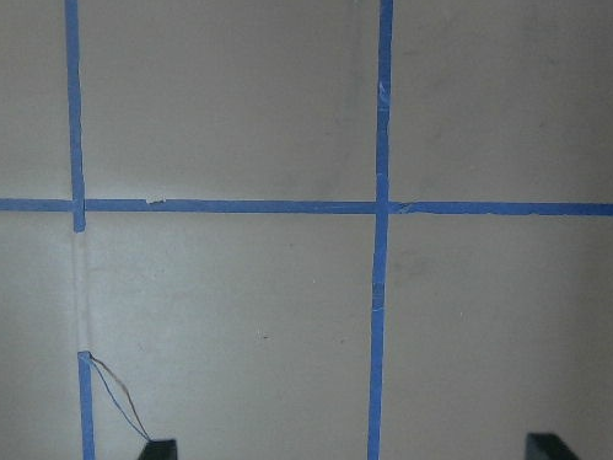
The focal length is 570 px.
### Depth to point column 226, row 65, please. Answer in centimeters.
44.9

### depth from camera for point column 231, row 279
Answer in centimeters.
47.1

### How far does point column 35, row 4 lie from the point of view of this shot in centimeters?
44.5

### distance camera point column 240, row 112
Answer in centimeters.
45.3

